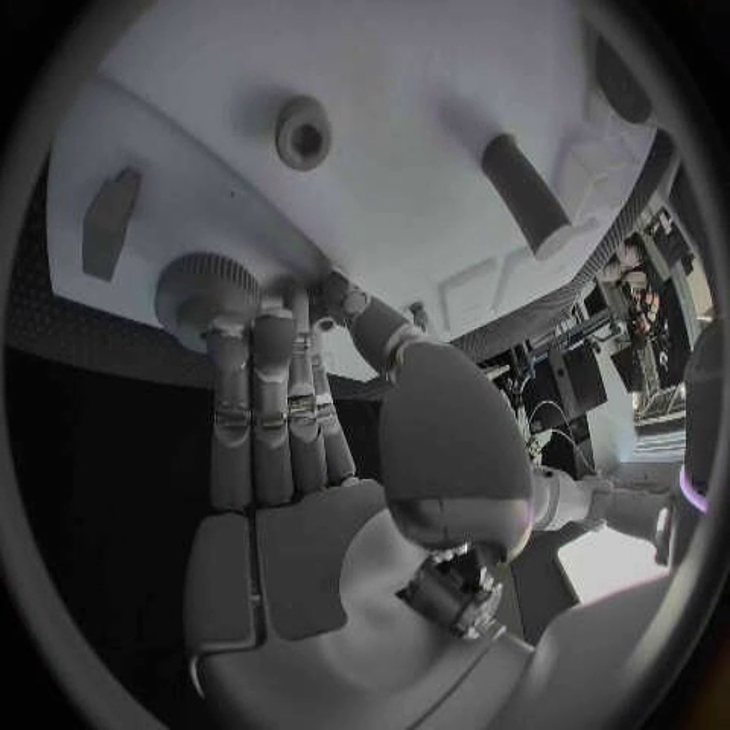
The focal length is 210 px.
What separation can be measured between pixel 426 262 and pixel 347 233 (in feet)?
0.207

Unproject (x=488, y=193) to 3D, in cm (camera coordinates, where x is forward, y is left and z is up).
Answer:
(7.1, -6.0, 6.4)

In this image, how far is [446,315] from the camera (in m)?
0.201

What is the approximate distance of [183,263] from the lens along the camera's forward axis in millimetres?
70

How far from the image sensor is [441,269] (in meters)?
0.135

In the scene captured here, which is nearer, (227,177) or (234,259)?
(227,177)

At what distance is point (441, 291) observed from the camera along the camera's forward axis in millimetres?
160

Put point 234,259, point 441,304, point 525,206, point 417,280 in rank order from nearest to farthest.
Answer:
point 525,206, point 234,259, point 417,280, point 441,304

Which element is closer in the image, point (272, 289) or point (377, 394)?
point (272, 289)

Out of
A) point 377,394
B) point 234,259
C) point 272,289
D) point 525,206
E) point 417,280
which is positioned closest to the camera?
point 525,206

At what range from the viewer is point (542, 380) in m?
0.938

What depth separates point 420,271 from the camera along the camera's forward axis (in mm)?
131

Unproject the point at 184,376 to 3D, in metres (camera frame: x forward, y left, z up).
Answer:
(0.169, 0.183, -0.010)

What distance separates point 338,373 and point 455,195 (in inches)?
9.36

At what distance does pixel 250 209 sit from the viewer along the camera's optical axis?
6.6 cm

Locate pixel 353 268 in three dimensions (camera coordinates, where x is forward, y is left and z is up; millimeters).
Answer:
(105, 3, 41)

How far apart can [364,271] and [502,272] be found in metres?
0.137

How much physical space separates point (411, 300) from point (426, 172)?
0.105 m

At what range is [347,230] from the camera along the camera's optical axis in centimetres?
7.9

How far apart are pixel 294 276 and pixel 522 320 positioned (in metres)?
0.429

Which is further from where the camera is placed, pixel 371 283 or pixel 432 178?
pixel 371 283

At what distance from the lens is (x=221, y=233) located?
2.74 inches

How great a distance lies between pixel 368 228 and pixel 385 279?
4.8 centimetres
